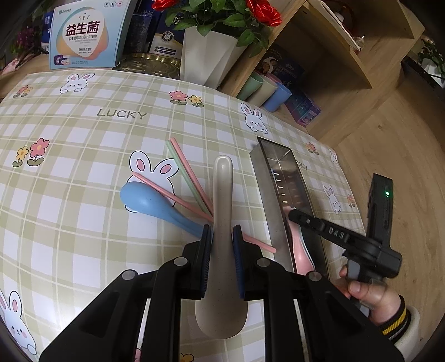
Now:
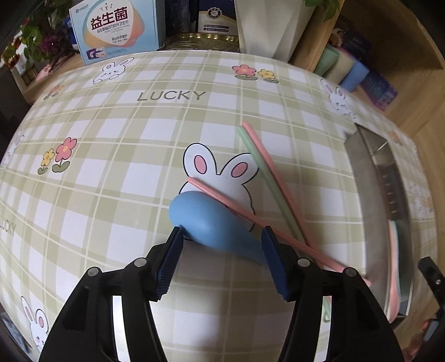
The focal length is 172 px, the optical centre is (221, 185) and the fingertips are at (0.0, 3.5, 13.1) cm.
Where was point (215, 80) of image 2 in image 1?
[155, 104]
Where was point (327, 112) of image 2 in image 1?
[240, 130]
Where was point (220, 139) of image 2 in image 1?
[154, 148]
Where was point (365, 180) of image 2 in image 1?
[263, 178]
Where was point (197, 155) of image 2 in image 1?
[138, 159]
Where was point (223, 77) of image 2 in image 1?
[161, 101]
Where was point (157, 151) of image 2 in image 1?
[112, 155]
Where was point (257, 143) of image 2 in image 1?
[178, 152]
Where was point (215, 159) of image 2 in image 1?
[150, 162]
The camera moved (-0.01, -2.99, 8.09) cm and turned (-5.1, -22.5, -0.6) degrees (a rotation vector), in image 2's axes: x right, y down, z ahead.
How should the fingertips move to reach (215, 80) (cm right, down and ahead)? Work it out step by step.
In image 1: (155, 104)
Lens distortion: too large to triangulate
Estimated depth ≈ 22.2 cm
Right of the camera ≈ -0.8 cm
Down from the camera ≈ -15.6 cm
Offset = (right, down, depth) − fingertips = (-0.8, -15.6, 22.2) − (0.0, 3.5, 13.1) = (-0.8, -19.1, 9.1) cm
Between the fingers? no
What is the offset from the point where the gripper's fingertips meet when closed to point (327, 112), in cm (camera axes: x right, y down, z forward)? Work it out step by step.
In image 1: (240, 130)
Lens distortion: too large to triangulate
Estimated depth ≈ 22.7 cm
Right of the camera ≈ 17.7 cm
Down from the camera ≈ -12.0 cm
Offset = (right, down, depth) − fingertips = (17.7, -12.0, 22.7) − (0.0, 3.5, 13.1) = (17.7, -15.5, 9.6) cm
Between the fingers? no
